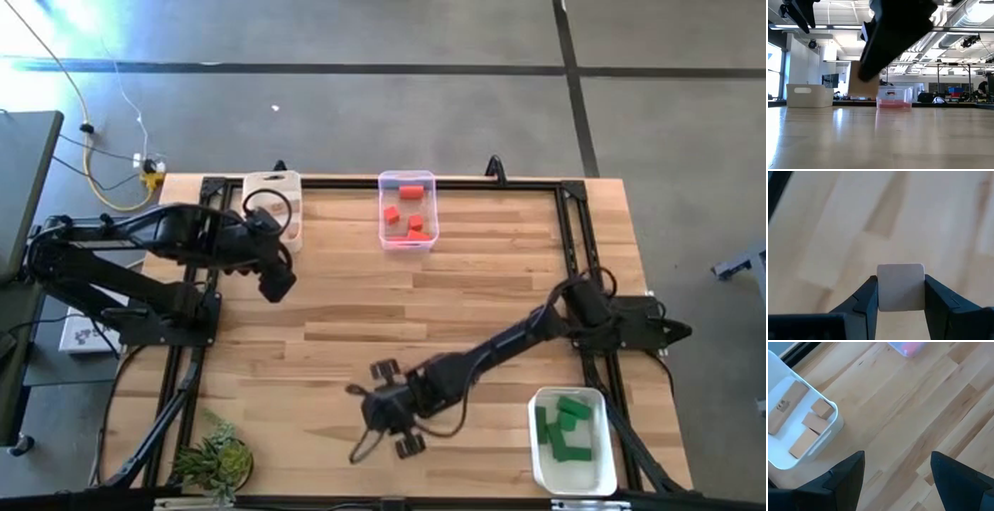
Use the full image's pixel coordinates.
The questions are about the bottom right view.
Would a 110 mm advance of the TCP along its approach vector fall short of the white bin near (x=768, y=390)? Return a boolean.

true

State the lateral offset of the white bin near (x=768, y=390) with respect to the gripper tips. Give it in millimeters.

left by 269 mm

